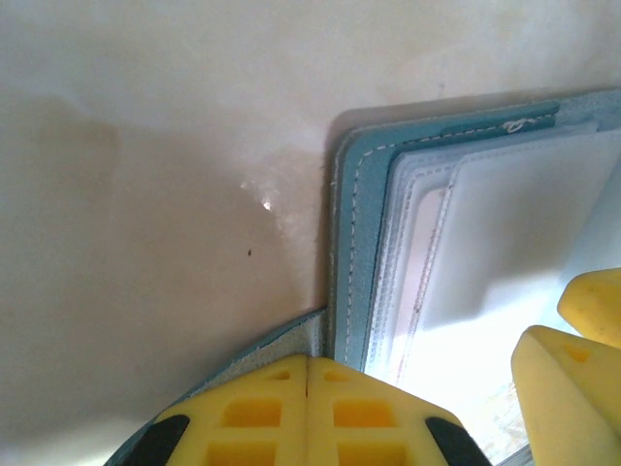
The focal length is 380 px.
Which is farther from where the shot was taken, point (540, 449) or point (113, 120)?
point (540, 449)

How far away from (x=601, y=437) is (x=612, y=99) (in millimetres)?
79

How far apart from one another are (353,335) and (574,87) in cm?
8.0

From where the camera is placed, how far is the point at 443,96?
7.3 centimetres

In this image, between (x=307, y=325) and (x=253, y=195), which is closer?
(x=253, y=195)

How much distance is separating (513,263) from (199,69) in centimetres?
10.0

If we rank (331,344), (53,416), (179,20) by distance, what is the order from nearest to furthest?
1. (179,20)
2. (53,416)
3. (331,344)

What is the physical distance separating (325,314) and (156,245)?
0.04 meters

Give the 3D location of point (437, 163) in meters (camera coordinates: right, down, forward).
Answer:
(0.026, -0.014, 0.073)

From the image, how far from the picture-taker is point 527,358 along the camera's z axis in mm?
92

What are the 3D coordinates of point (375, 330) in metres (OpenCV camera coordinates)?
(0.018, 0.023, 0.094)

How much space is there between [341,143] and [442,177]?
23 millimetres

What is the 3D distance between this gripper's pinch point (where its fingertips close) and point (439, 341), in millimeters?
45

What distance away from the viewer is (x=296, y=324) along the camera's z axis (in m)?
0.08

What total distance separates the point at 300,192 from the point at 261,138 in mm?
13

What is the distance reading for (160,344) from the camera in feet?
0.23

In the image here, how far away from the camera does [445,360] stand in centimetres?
12.5

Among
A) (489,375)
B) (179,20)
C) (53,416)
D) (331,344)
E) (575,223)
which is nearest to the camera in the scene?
(179,20)

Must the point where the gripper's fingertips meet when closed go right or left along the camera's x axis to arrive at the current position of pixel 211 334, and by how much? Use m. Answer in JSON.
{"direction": "left", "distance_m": 0.019}

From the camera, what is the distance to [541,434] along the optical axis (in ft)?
0.28

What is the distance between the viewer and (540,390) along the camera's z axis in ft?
0.28

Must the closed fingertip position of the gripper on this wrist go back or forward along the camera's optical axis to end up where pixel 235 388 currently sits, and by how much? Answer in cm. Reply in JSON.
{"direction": "back", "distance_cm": 2.0}

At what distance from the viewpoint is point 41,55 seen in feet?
0.14

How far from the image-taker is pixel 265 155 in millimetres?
62

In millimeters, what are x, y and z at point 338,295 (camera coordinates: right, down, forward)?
(7, 13, 82)

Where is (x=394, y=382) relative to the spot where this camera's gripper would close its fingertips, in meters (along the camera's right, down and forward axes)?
(0.026, 0.010, 0.021)

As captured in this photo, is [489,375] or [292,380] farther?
[489,375]
